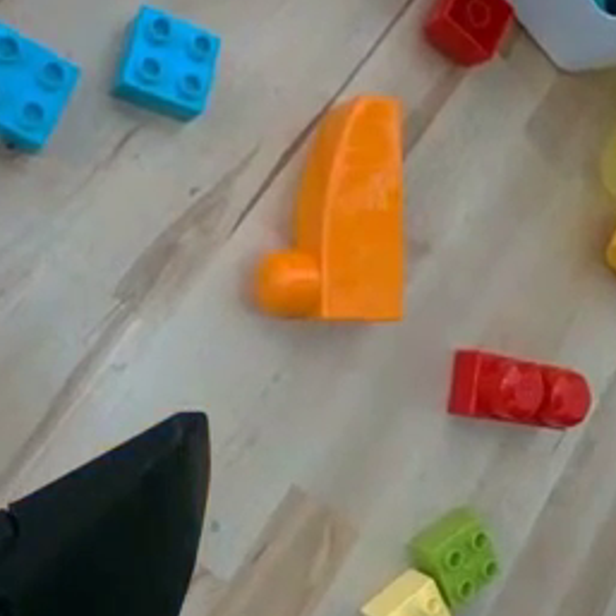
Q1. Measuring distance in pixels from the image's bottom edge, which of the red block at (516,391) or the green block at (451,545) is farther?
A1. the red block

Q2. To crop the red block at (516,391) out of the photo while keeping the green block at (451,545), which edge should you trim from: top or bottom?
A2. top

Q3. Starting from the centre of the picture, which direction leads toward the red block at (516,391), left or right?
A3. right

